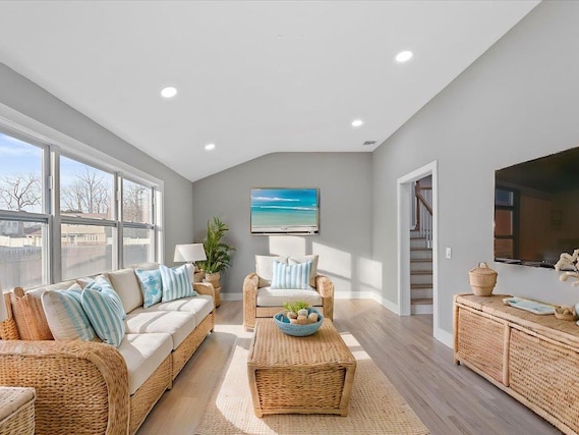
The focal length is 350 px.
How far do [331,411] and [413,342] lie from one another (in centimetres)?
196

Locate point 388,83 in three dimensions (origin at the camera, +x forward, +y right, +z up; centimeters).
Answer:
(382, 106, 145)

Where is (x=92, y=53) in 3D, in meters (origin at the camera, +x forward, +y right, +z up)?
(2.30, -1.32, 1.09)

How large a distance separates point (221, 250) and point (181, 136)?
8.74 ft

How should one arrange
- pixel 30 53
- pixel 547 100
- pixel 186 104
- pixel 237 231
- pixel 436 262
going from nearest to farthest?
pixel 30 53 < pixel 547 100 < pixel 186 104 < pixel 436 262 < pixel 237 231

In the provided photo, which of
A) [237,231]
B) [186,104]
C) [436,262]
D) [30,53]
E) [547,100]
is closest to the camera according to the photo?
[30,53]

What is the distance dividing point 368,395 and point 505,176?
6.88 ft

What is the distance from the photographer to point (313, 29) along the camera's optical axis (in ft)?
8.82

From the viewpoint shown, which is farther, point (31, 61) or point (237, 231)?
point (237, 231)

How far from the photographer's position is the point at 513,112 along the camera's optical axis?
3015 mm

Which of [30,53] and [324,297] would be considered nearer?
[30,53]

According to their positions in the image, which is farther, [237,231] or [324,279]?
[237,231]

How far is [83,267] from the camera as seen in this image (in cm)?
328

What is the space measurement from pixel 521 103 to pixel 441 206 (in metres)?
1.47

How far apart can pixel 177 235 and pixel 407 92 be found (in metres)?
4.06

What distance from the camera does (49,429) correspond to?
183 centimetres

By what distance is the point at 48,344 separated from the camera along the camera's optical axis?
1921 millimetres

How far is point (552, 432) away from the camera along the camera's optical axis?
7.32ft

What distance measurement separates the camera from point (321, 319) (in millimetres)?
2955

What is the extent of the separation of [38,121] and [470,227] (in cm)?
389

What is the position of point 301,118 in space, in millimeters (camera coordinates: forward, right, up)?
(4758, 162, 1337)

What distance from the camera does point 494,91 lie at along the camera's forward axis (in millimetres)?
3249

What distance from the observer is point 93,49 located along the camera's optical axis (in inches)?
89.4
